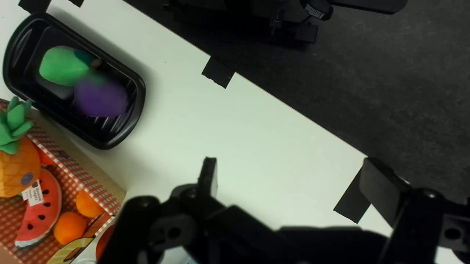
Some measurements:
Can you estimate how wide the black tray actually is in mm?

approx. 147 mm

What distance separates the pineapple @ [20, 165] from the black tray @ [41, 33] in mm?

approx. 237 mm

Where along the depth axis is the pineapple, counting from the camera in mm?

approx. 400 mm

How big is the black tray along its longest side in mm?

approx. 256 mm

Give the depth of the black tray relative to the camera. [mm]

approx. 474 mm

